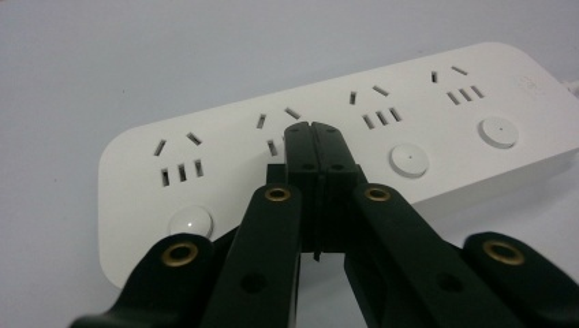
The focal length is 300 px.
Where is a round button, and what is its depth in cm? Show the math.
Location: (408, 159)
Endpoints: (396, 147), (422, 173)
Size in pixels = √((422 − 396)² + (173 − 147)²) = 37 px
True size ≈ 1.4 cm
Distance from the camera = focal length × true size ÷ size in pixels = 300 × 1.4 ÷ 37 = 11.4 cm
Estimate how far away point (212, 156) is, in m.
0.117
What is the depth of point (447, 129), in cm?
12.5
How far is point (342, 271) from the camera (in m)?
0.126
